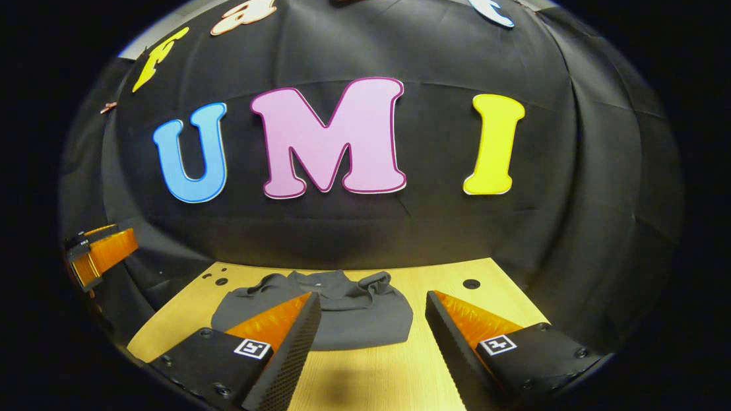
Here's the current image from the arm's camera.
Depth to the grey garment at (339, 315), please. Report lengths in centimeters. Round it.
47 cm.
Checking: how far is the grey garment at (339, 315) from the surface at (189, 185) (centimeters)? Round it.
60 cm.
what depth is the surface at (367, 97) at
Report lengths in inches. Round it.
17 in.
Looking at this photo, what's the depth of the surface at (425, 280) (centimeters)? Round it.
60 cm.
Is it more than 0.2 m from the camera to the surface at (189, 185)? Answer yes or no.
Yes.
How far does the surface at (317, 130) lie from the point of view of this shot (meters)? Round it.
0.45 m.
